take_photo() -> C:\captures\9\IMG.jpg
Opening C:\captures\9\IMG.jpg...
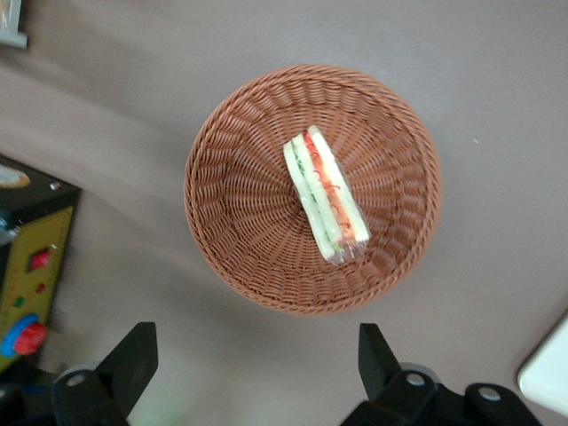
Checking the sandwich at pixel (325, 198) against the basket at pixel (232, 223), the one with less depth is the sandwich.
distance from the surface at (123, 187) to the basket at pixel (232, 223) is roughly 15.4 centimeters
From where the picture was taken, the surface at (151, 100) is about 42.5 centimeters away.
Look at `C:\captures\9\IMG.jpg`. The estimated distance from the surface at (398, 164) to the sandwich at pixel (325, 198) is 12.4 centimeters.
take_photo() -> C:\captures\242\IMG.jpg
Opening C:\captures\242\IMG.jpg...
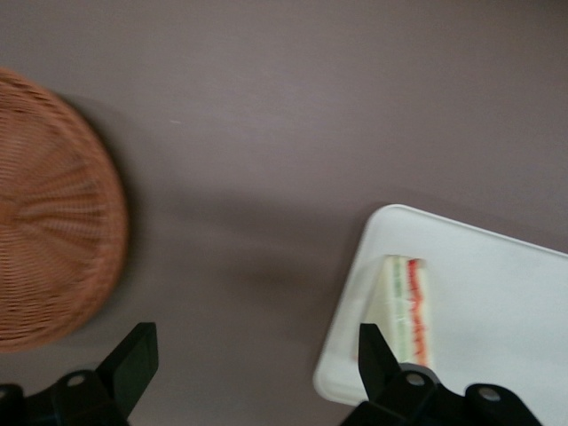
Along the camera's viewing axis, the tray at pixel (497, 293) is 43.2 centimeters out.
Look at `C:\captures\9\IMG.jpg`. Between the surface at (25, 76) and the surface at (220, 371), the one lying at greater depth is the surface at (220, 371).
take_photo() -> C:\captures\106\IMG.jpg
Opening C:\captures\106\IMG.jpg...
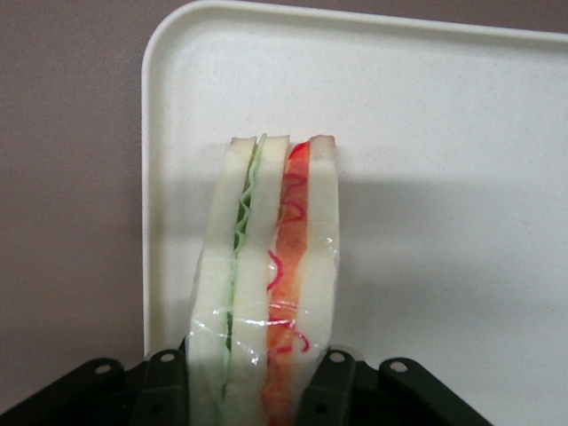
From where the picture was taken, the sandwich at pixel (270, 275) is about 12.0 centimeters away.
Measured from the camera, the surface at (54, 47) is 16.4 centimeters away.
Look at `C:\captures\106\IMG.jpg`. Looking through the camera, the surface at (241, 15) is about 15.2 centimeters away.
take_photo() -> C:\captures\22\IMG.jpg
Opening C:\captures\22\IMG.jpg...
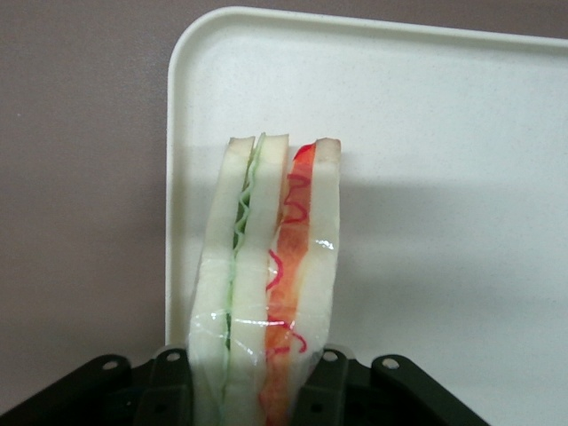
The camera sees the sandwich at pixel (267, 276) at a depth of 12.0 centimeters.
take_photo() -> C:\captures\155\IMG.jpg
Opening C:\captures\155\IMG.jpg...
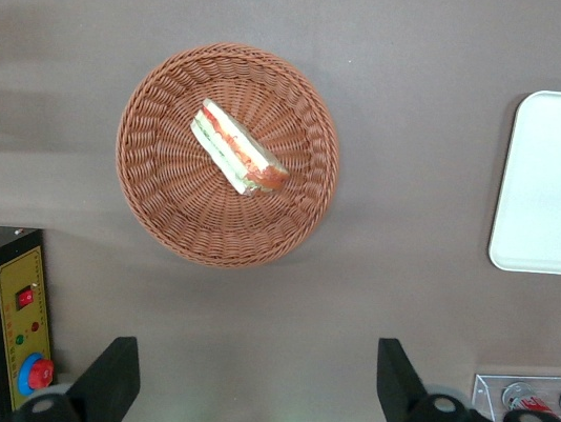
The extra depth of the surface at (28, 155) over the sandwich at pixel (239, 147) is 11.0 centimeters.
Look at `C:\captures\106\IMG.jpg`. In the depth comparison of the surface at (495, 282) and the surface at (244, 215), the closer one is the surface at (244, 215).
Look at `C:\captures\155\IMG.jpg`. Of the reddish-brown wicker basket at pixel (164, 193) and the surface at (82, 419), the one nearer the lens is the surface at (82, 419).
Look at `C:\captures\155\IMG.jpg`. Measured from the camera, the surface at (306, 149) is 57.3 centimeters away.
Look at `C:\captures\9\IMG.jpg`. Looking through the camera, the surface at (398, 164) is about 41.5 centimeters away.
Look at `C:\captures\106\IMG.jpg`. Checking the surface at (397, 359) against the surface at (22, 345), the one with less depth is the surface at (397, 359).
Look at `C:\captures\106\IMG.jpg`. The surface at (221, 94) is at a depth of 16.6 centimeters.
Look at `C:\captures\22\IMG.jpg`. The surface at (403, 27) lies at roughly 15.9 centimeters from the camera.
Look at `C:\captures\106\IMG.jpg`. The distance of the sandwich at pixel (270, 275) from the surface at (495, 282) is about 14.4 centimeters.
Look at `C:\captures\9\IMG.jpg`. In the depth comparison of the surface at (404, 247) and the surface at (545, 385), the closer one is the surface at (404, 247).
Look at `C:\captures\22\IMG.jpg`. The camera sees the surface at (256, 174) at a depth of 14.5 centimeters.
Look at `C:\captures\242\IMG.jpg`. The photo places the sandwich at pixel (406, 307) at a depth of 37.5 centimeters.
